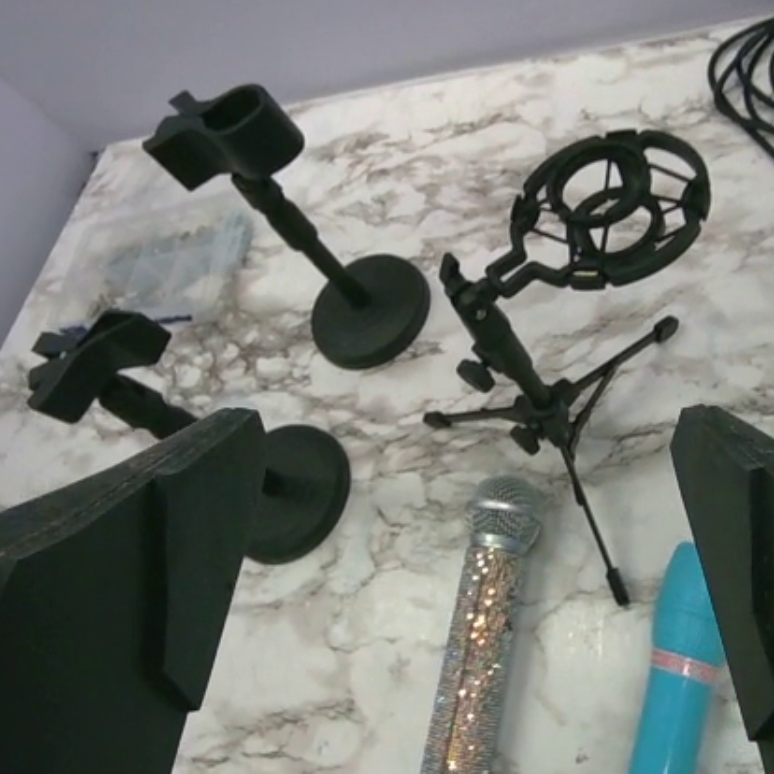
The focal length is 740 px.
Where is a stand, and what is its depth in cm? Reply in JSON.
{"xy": [374, 298], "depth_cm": 62.9}
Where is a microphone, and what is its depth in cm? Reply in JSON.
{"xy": [503, 507], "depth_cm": 45.5}
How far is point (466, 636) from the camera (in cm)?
43.1
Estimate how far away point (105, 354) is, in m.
0.40
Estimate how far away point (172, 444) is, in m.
0.12
